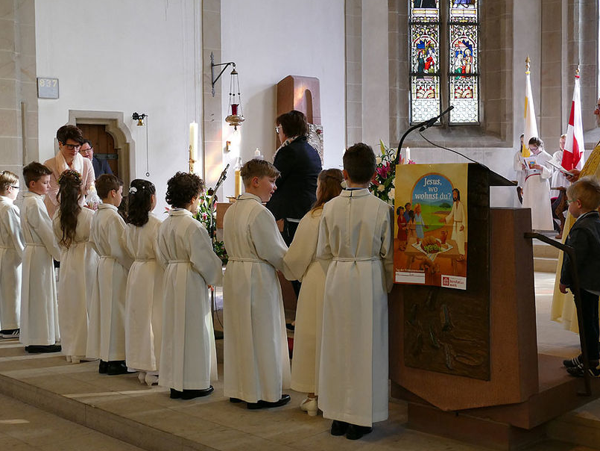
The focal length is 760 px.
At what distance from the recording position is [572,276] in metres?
4.32

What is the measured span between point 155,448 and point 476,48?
12826 mm

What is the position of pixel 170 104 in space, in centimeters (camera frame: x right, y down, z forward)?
(-198, -185, 1155)

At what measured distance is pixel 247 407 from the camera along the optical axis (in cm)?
467

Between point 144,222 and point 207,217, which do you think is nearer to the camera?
point 144,222

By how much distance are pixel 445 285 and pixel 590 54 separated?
12.7 metres

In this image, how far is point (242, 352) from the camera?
15.1 ft

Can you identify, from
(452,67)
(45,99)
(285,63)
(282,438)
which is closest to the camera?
(282,438)

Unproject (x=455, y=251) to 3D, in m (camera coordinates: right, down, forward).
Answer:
(0.78, 0.13, 3.83)

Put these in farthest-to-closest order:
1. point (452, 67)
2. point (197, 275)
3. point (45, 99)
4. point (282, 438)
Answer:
point (452, 67)
point (45, 99)
point (197, 275)
point (282, 438)

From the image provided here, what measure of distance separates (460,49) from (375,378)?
40.8ft

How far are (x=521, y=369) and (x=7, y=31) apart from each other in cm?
785

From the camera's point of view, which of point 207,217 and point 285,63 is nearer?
point 207,217

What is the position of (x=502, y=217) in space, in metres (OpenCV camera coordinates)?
(0.99, -0.04, 3.74)

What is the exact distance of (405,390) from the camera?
14.1ft

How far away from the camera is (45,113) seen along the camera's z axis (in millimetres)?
10255

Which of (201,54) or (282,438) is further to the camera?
(201,54)

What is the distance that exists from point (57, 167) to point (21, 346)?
171 cm

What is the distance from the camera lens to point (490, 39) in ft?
49.6

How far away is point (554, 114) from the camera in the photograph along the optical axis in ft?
48.7

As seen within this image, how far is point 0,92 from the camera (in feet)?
30.1

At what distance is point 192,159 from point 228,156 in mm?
3308

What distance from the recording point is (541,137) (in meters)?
15.0
